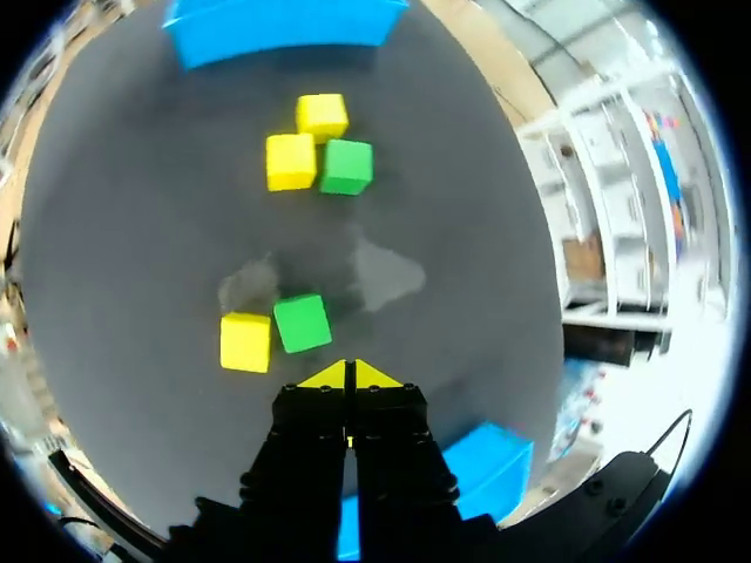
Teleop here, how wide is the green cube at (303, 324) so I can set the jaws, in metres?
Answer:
The true width of the green cube at (303, 324) is 0.03 metres.
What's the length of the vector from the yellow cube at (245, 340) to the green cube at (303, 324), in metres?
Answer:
The green cube at (303, 324) lies at a distance from the yellow cube at (245, 340) of about 0.04 metres.
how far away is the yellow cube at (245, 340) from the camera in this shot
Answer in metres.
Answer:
Along the camera's viewing axis, the yellow cube at (245, 340) is 0.13 metres out.
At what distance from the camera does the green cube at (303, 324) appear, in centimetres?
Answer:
The range from the camera to the green cube at (303, 324) is 14 centimetres.
